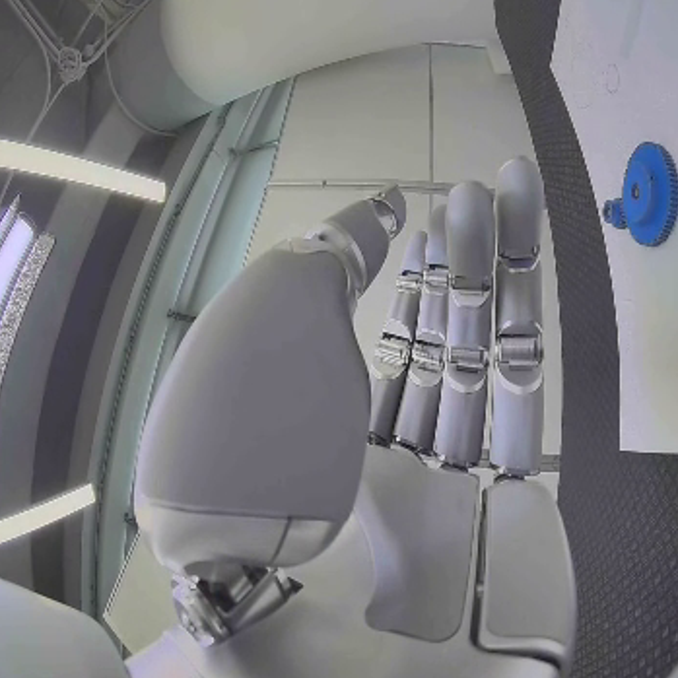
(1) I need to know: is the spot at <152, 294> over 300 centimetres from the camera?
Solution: no
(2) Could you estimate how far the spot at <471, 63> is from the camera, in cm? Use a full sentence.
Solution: Seen from the camera, the spot at <471, 63> lies at a depth of 100.3 centimetres.
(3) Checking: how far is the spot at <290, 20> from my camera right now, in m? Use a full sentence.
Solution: Relative to the camera, the spot at <290, 20> sits at a depth of 0.791 metres.
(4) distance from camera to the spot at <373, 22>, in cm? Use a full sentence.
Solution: Seen from the camera, the spot at <373, 22> lies at a depth of 76.4 centimetres.
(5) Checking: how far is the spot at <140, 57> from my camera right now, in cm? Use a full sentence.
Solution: Looking through the camera, the spot at <140, 57> is about 89.6 centimetres away.
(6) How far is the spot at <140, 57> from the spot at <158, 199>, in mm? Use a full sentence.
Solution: The spot at <158, 199> lies at a distance from the spot at <140, 57> of about 730 millimetres.
